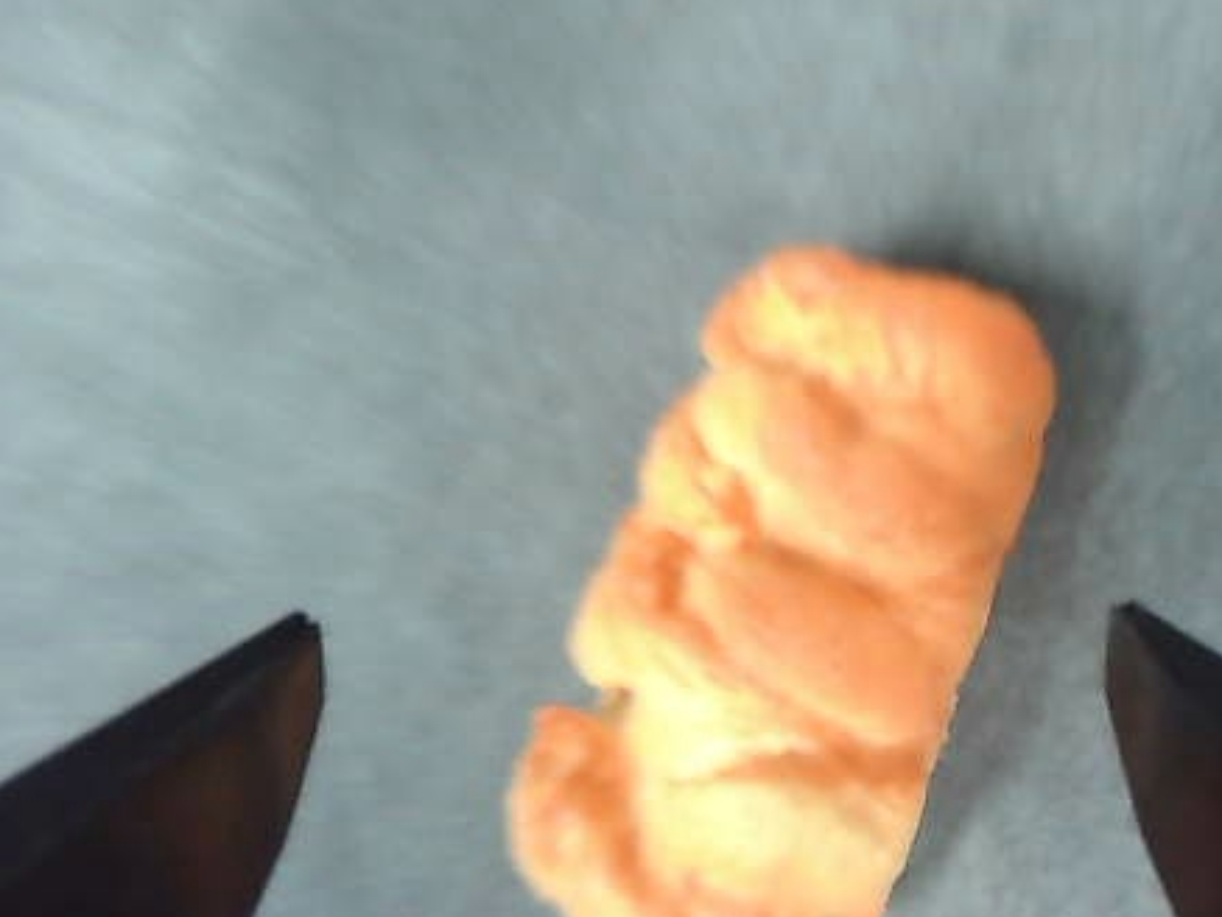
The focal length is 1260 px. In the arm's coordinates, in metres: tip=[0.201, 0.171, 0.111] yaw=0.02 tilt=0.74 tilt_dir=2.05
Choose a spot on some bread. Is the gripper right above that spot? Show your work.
Bread: pixel (787, 602)
Spot straight below the gripper: (865, 668)
Error right in the picture ≈ -0.011 m
Error up in the picture ≈ 0.008 m
Picture right, in the arm's axes = (cos(yaw), sin(yaw)) = (cos(0.02), sin(0.02)) = (1.000, 0.020)
Picture up, in the arm's axes = (-sin(yaw), cos(yaw)) = (-0.020, 1.000)
Move = error right × picture right + error up × picture up = -0.011 × (1.000, 0.020) + 0.008 × (-0.020, 1.000) = (-0.011, 0.008) m
Target = tip + move = (0.201, 0.171) + (-0.011, 0.008) = (0.190, 0.179) m
Distance to move = √((-0.011)² + 0.008²) = 0.014 m
Lined up (within 0.02 m)? 0.014 < 0.02, so yes
